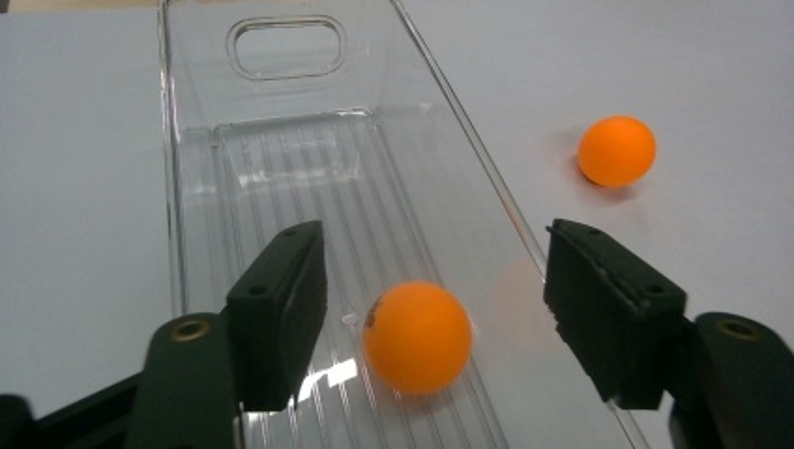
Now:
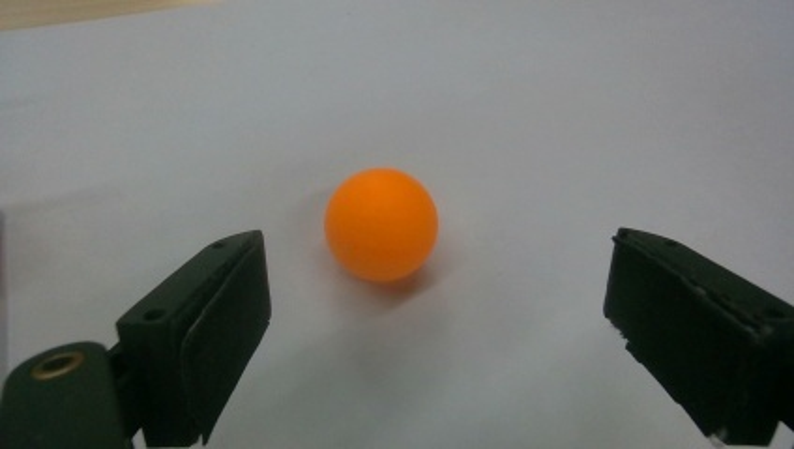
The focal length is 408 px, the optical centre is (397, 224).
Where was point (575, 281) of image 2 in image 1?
[725, 212]
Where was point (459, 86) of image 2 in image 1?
[635, 76]
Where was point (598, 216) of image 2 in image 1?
[739, 176]
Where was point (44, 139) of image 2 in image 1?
[380, 72]
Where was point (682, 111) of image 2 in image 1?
out of view
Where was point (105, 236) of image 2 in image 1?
[434, 136]
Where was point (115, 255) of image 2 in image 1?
[442, 148]
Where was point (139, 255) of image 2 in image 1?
[456, 150]
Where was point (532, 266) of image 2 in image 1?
[696, 198]
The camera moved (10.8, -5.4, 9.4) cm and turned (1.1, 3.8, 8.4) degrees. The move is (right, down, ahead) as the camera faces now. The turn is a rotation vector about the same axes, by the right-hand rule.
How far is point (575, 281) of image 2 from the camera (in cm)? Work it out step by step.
In image 1: (725, 212)
Lens distortion: small
With the camera's turn undone = (725, 212) rotated by (-1.1, -3.8, -8.4) degrees = (678, 177)
Shift in y = 177 - 281 = -104 px
Pixels from centre = 177 - 224 = -47 px
Depth = (focal length * move down - pixels from centre * move ahead) / shift = (408 * (-5.4) - (-47) * 9.4) / (-104) = (-2203.2 - (-441.8)) / (-104) = -1761.4 / (-104) = 16.9 cm
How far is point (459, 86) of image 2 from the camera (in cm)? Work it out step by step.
In image 1: (635, 76)
Lens distortion: small
With the camera's turn undone = (635, 76) rotated by (-1.1, -3.8, -8.4) degrees = (576, 60)
Shift in x = 576 - 459 = 117 px
Pixels from centre = 576 - 397 = 179 px
Depth = (focal length * move right - pixels from centre * move ahead) / shift = (408 * 10.8 - 179 * 9.4) / 117 = (4406.4 - 1682.6) / 117 = 2723.8 / 117 = 23.3 cm
